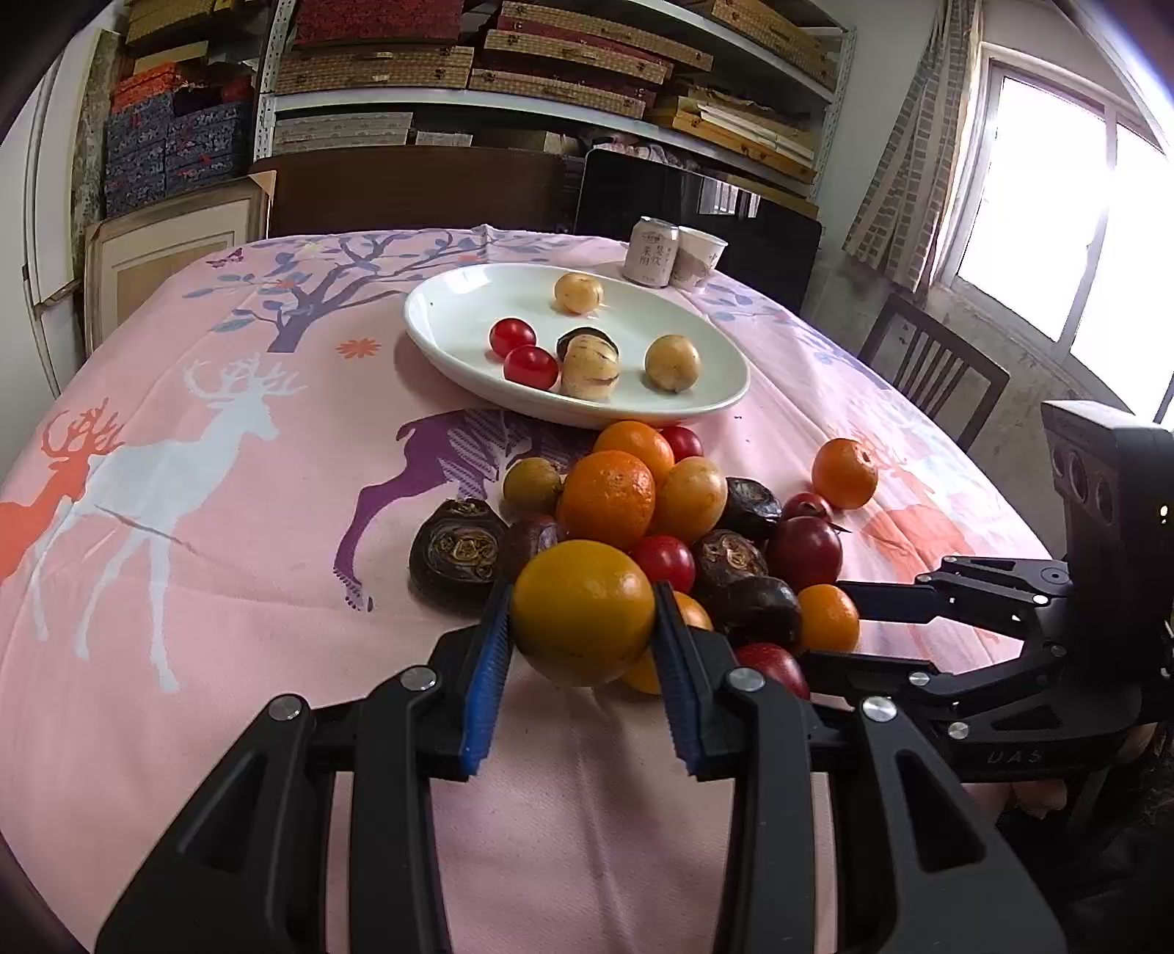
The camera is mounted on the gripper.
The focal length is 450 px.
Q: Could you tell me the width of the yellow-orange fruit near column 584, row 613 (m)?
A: I'd estimate 0.035 m.
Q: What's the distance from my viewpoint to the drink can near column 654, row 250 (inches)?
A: 20.9 in.
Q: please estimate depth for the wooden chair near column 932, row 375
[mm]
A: I'd say 770 mm.
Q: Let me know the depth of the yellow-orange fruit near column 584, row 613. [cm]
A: Around 9.9 cm.
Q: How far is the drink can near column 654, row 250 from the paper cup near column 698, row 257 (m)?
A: I'd say 0.066 m.
